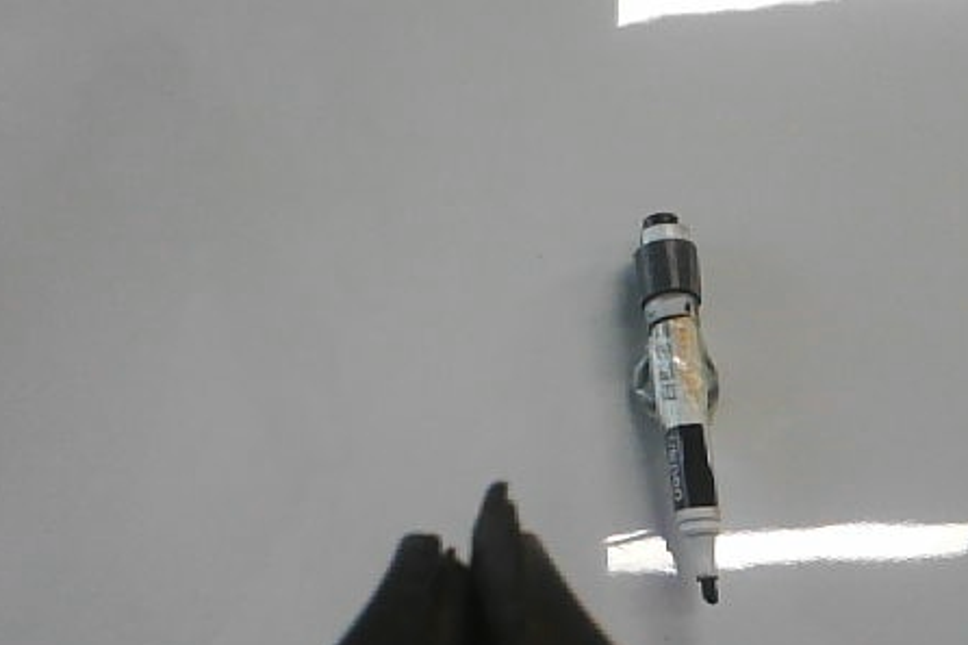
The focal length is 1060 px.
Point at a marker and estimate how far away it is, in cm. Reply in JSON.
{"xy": [669, 263], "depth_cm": 37.9}
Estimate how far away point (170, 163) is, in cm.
42.8
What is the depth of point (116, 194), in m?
0.43
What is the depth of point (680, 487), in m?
0.36
